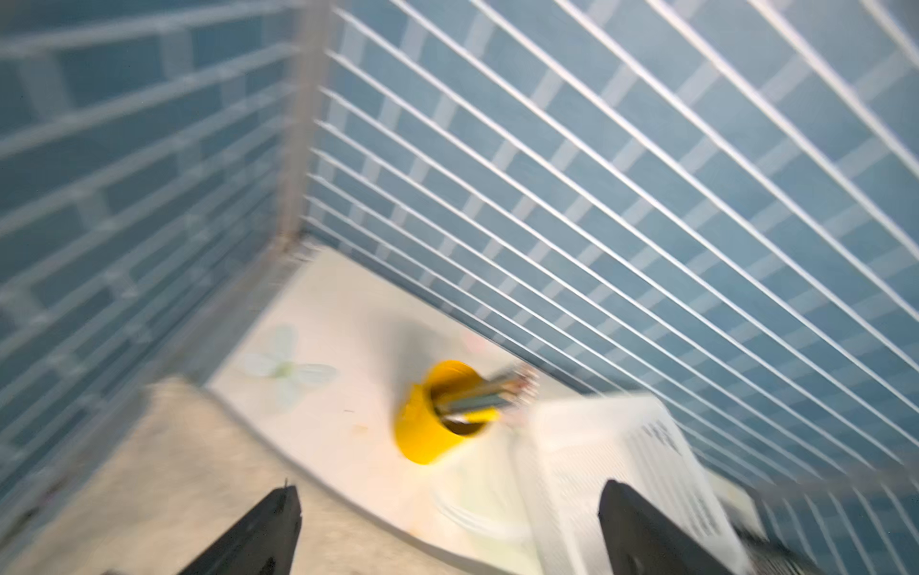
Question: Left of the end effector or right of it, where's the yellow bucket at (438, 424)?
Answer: To center on the yellow bucket at (438, 424), the arm must translate left.

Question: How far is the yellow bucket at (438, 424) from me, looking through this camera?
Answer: The distance from the camera to the yellow bucket at (438, 424) comes out to 14.2 inches.

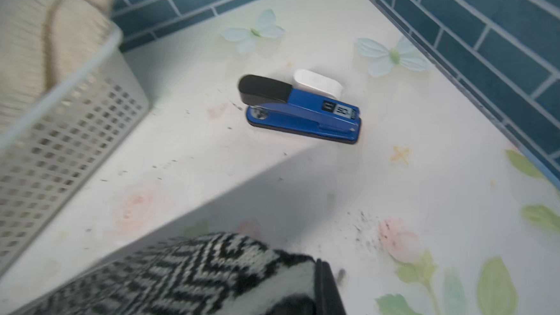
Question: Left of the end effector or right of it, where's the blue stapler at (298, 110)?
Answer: To center on the blue stapler at (298, 110), the arm must translate left.

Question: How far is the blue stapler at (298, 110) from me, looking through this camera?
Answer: The distance from the camera to the blue stapler at (298, 110) comes out to 9.9 inches.

